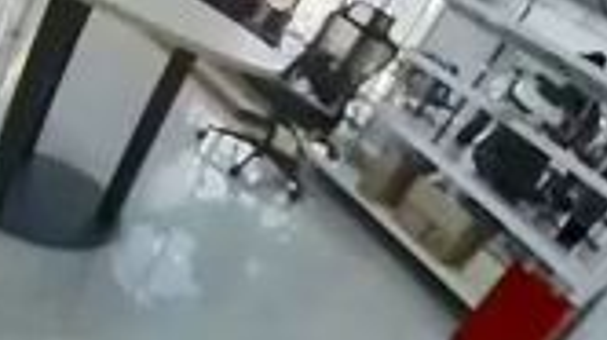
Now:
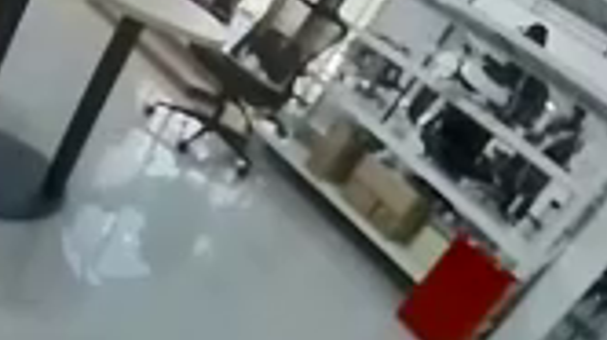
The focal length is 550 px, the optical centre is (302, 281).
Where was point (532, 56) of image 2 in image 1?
[586, 75]
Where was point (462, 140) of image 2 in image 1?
[516, 162]
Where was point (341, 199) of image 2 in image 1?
[393, 222]
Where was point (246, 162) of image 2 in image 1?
[298, 185]
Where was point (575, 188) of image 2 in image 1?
out of view
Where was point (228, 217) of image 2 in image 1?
[279, 240]
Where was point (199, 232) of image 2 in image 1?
[250, 254]
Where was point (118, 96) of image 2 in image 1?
[172, 123]
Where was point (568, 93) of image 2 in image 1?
out of view
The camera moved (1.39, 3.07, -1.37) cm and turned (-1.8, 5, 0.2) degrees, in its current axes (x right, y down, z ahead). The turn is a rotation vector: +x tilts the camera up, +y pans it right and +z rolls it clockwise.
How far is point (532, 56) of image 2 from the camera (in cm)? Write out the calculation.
In image 1: (586, 75)
Lens distortion: too large to triangulate
Depth by eye ≈ 218.2 cm
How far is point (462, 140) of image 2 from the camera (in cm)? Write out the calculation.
In image 1: (516, 162)
Lens distortion: too large to triangulate
Depth by eye ≈ 254.7 cm
